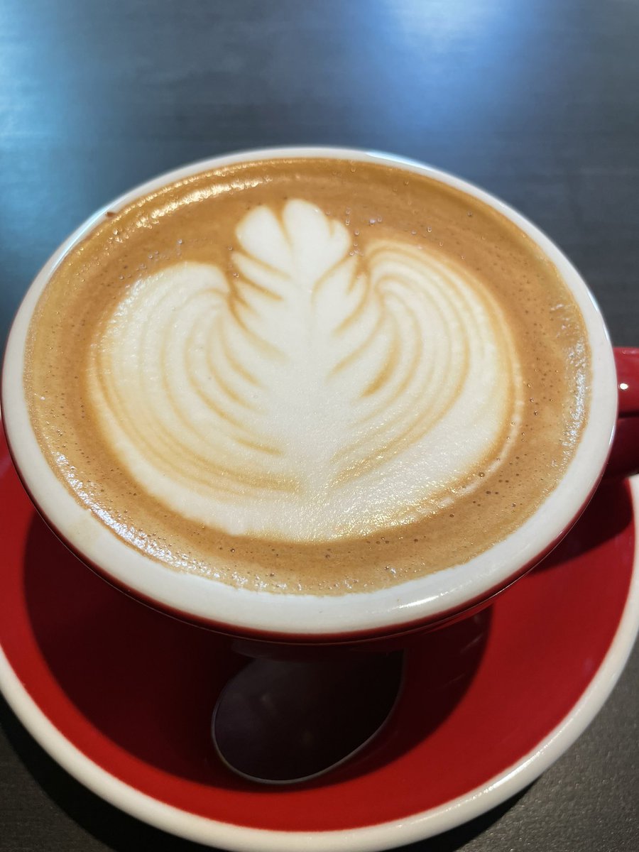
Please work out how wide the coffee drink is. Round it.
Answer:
About 9 cm
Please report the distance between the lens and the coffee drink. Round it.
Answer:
About 16 cm
